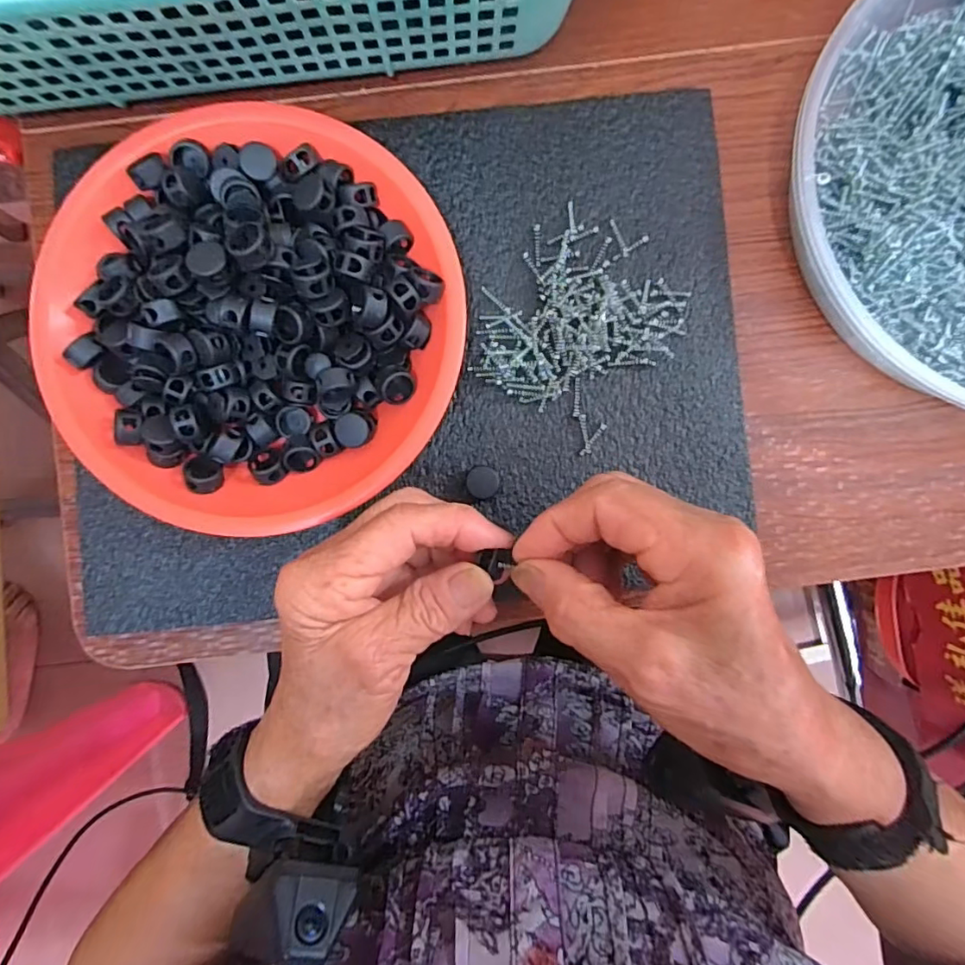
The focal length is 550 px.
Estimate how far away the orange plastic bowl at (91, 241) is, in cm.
25.5
